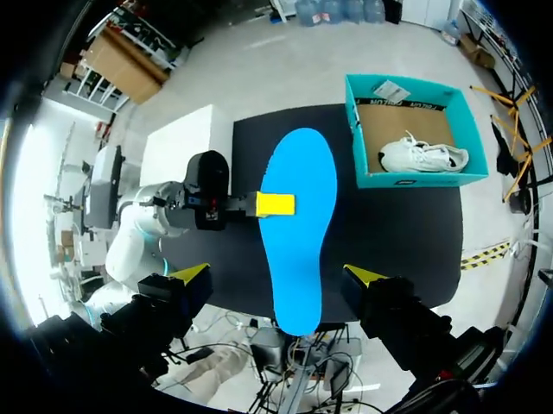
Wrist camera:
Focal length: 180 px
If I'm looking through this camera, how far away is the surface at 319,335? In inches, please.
Around 40.0 in.
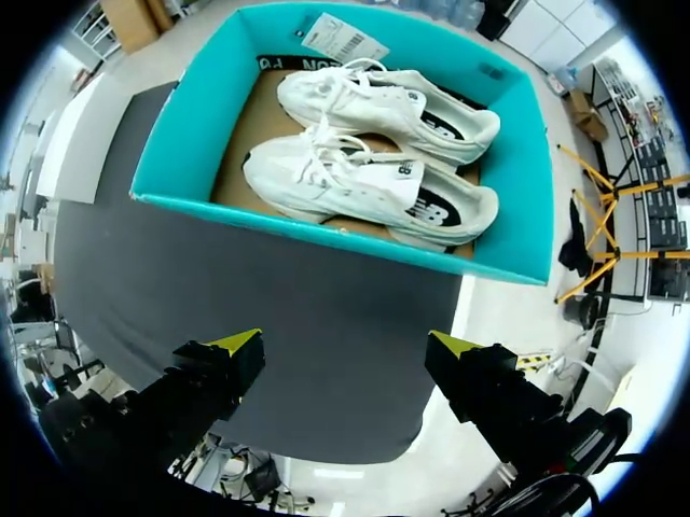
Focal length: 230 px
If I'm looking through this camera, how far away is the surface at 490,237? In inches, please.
Around 10.2 in.
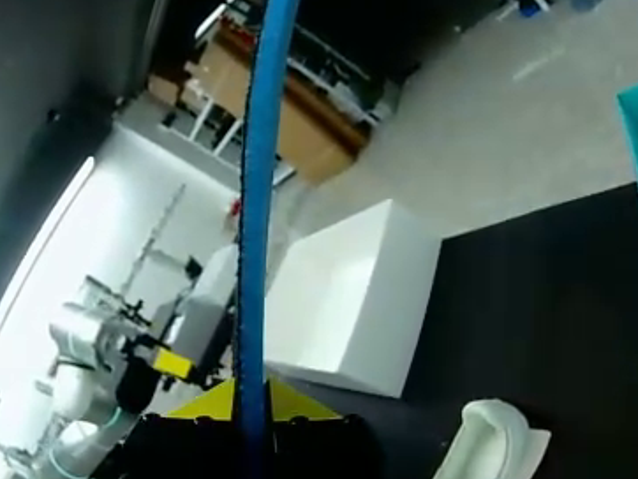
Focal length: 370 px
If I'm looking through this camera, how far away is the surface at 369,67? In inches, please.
Around 135.7 in.
